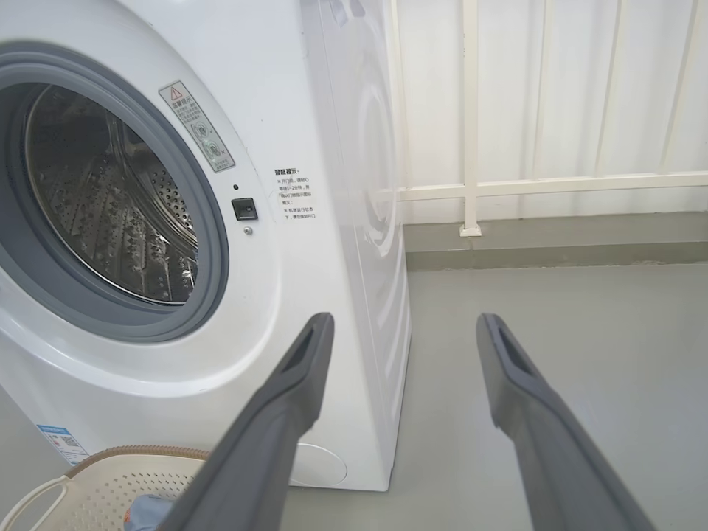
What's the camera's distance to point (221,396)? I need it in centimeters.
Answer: 48.0
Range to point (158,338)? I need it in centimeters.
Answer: 48.2
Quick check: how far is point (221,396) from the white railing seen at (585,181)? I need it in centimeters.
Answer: 104.6
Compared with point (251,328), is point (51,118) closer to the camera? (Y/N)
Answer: N
